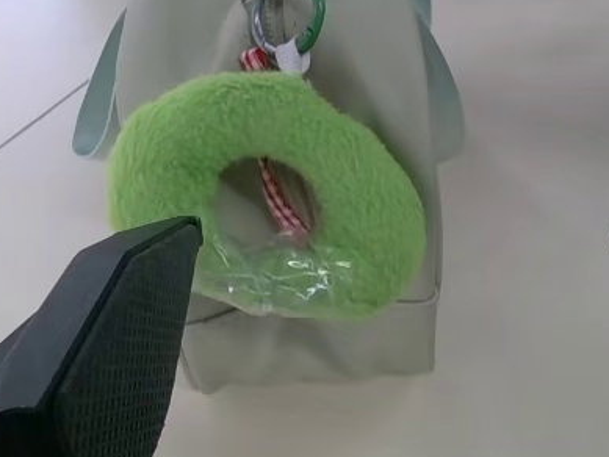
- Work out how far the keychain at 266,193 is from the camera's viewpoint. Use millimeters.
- 162 millimeters
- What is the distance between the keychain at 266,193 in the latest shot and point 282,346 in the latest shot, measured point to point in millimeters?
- 85 millimeters
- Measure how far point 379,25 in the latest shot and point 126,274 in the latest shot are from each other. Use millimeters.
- 112 millimeters
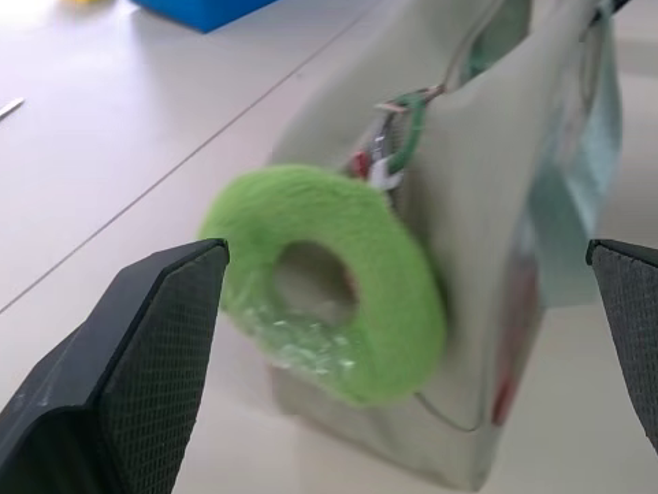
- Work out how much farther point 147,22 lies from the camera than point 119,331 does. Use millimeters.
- 518 millimeters
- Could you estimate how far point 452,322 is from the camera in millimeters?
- 161 millimeters
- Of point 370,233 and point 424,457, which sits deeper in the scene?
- point 424,457
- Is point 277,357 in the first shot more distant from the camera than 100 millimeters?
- yes
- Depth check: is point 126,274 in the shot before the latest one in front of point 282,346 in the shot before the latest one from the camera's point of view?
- yes
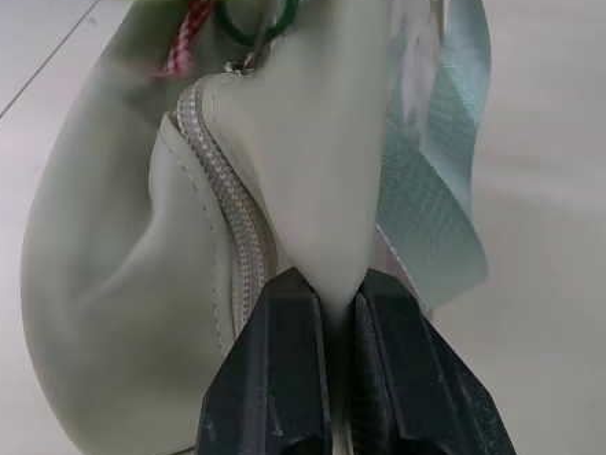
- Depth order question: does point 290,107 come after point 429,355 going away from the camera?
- yes
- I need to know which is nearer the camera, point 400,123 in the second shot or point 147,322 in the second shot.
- point 147,322 in the second shot
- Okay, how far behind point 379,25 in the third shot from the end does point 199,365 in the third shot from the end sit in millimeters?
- 75 millimeters
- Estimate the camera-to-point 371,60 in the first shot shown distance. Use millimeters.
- 159 millimeters
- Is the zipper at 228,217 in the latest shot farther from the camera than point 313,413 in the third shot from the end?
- no
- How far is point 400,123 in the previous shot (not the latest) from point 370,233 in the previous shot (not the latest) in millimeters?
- 36 millimeters
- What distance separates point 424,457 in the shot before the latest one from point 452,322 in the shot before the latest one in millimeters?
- 83 millimeters
